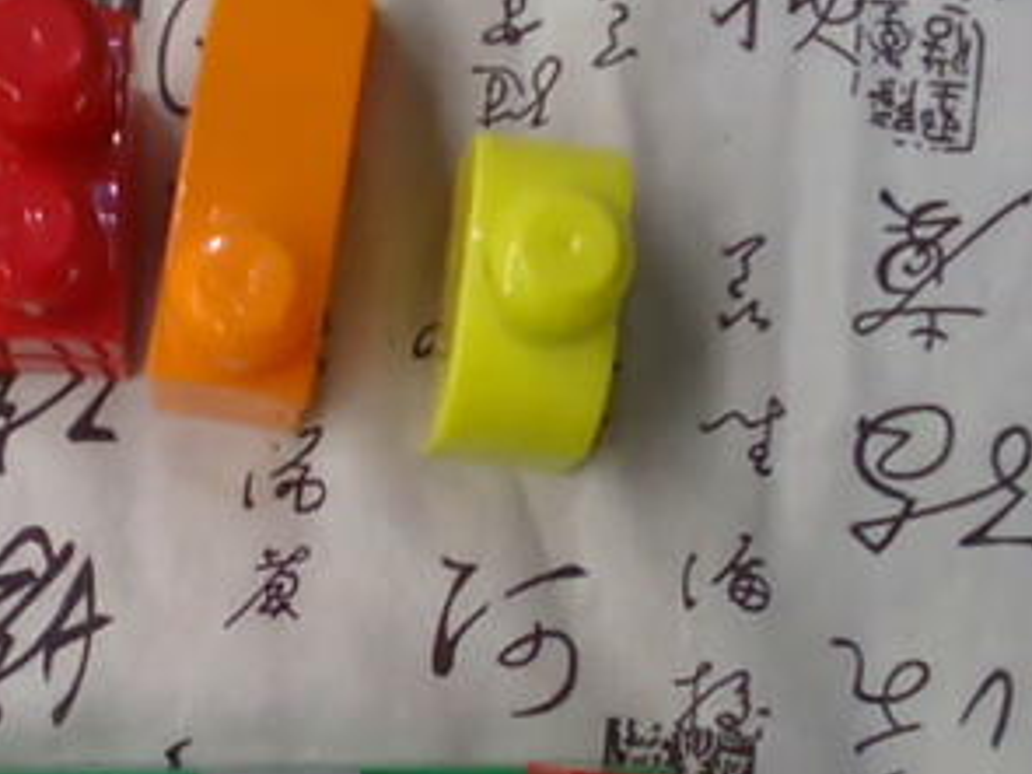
object width the yellow brick located at [540, 204]: 3.2cm.
the yellow brick located at [540, 204] span: 6.1cm.
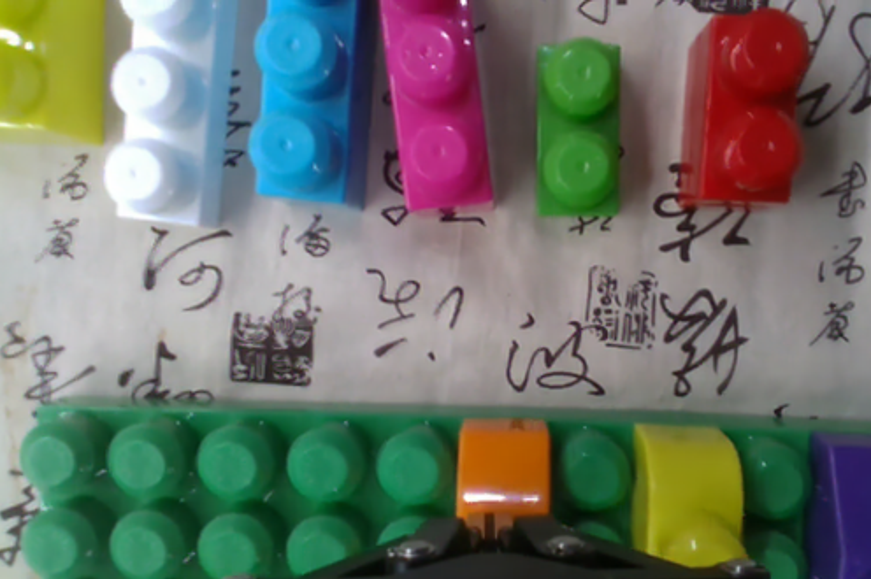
object width the green block located at [578, 64]: 2.9cm.
the green block located at [578, 64] span: 6.0cm.
